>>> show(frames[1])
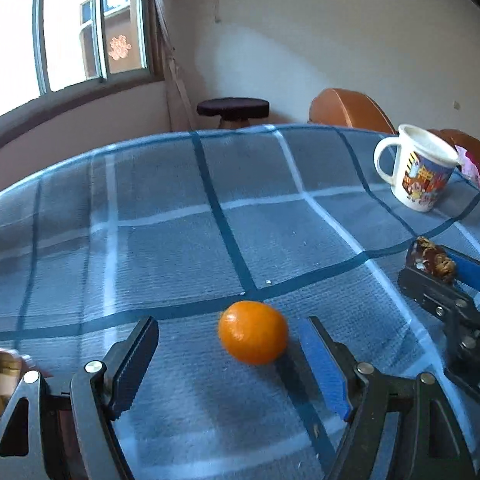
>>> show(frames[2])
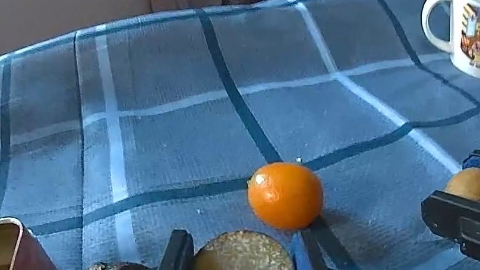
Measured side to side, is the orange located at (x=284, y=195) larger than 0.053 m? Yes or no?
no
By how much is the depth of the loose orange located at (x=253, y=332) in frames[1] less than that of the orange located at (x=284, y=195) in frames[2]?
0.066 m
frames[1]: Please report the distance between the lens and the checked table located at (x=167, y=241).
0.200 m
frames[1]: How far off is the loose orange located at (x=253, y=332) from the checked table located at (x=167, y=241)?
0.117 m
